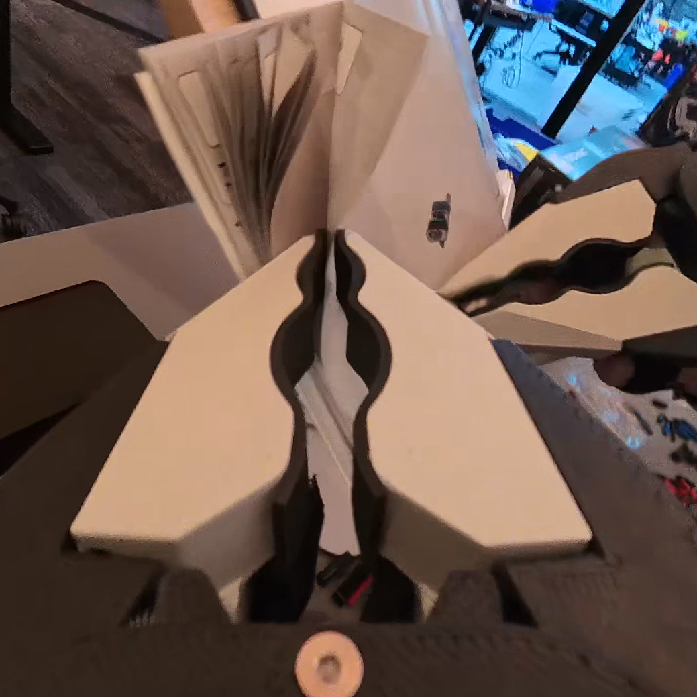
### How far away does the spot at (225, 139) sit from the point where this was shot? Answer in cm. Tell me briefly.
It's about 11.9 centimetres away.

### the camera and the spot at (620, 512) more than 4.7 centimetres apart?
yep

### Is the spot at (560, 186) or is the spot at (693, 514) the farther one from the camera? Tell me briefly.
The spot at (693, 514) lies farther out.

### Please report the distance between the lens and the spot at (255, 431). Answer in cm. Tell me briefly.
The spot at (255, 431) sits about 7.9 centimetres away.

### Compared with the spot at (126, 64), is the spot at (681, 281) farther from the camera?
nope

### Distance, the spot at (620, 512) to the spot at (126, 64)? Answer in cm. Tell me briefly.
Around 273.3 centimetres.

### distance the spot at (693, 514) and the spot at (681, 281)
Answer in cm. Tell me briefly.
It comes to 37.1 centimetres.

